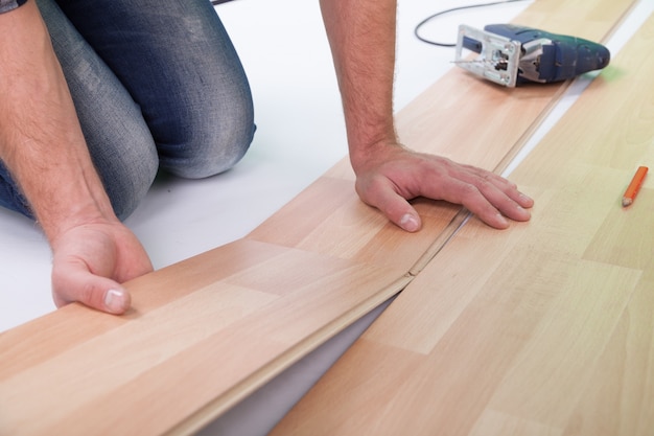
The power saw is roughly 7 centimetres across.
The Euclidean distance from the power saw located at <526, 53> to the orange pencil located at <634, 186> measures 37 centimetres.
